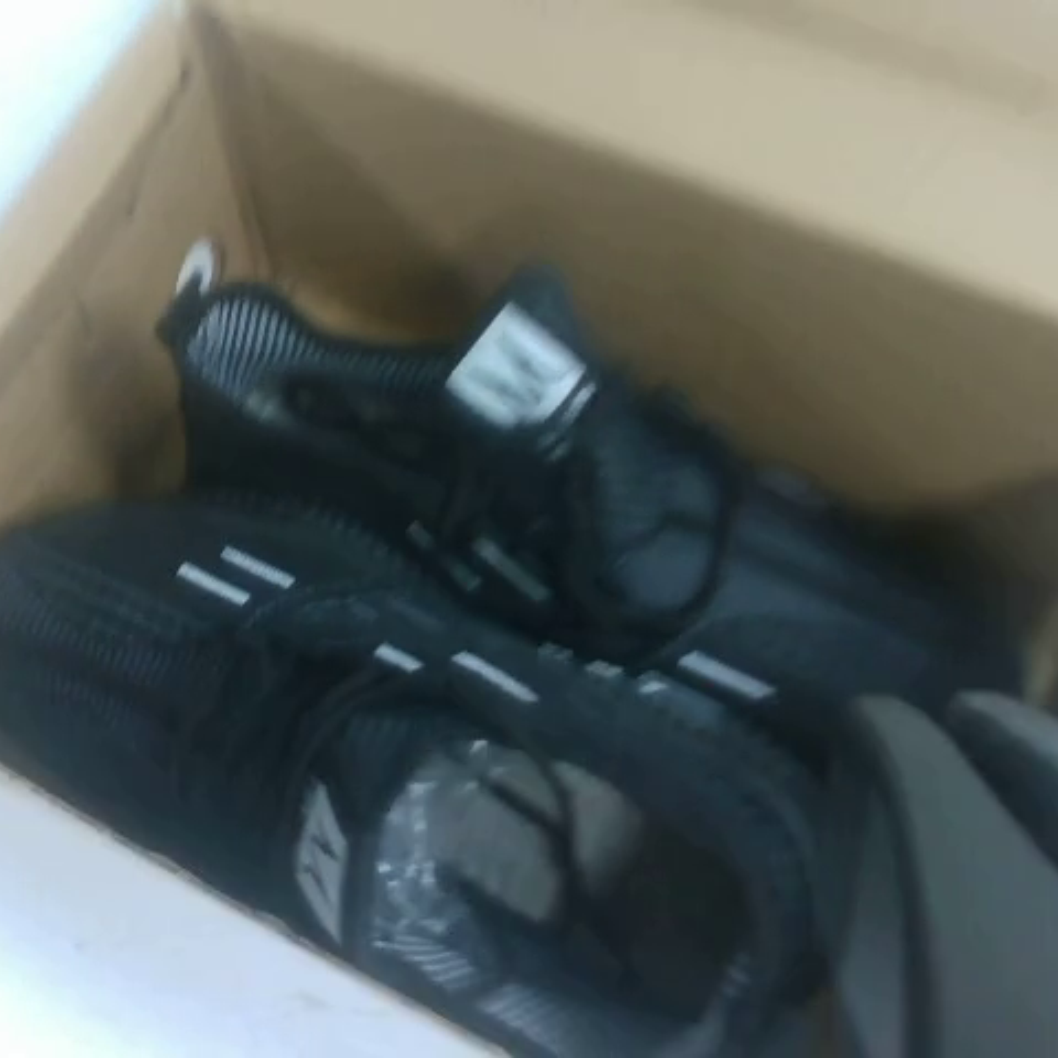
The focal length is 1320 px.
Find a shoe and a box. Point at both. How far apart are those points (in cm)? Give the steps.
Shoe: pixel (547, 847), depth ≈ 31.7 cm
Box: pixel (840, 219), depth ≈ 36.0 cm
Difference across the image ≈ 18.0 cm
Depth difference = 36.0 - 31.7 = 4.3 cm
Straight-line distance = √(difference across the image² + depth difference²) = √(18.0² + 4.3²) = 18.5 cm
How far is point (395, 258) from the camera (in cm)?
45.4
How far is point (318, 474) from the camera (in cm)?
39.2
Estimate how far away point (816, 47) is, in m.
0.39
